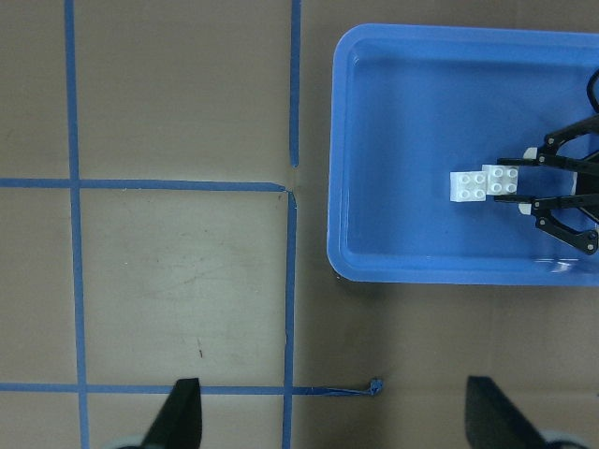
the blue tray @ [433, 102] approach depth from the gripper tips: 33.4 centimetres.
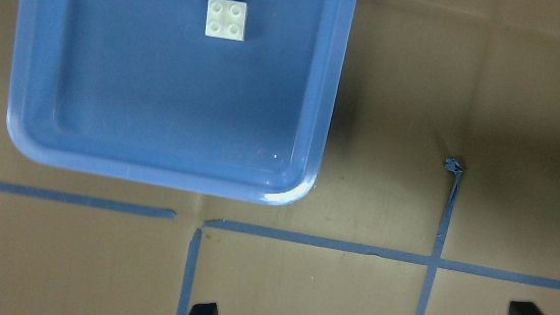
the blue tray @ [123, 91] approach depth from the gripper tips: 27.1 centimetres.
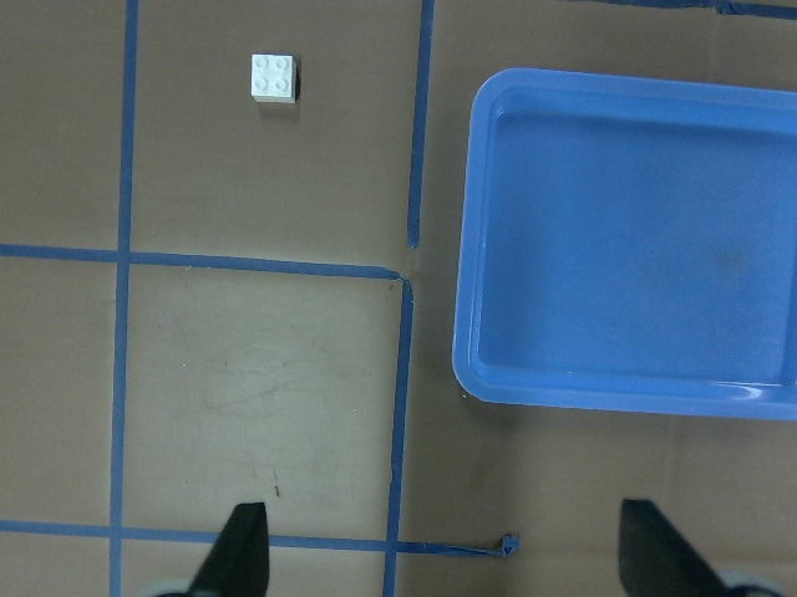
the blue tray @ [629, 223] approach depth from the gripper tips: 34.1 centimetres.
